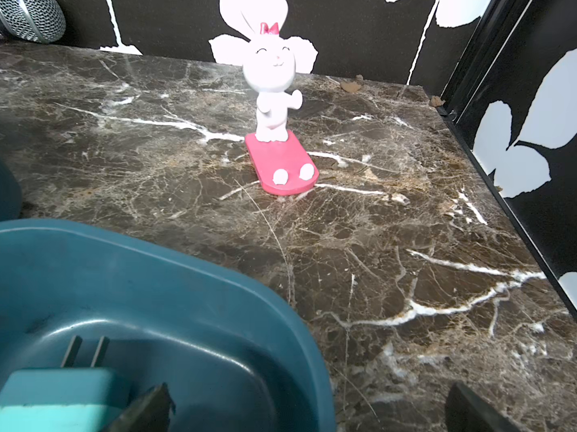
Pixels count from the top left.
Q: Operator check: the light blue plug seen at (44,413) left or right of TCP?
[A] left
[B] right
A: A
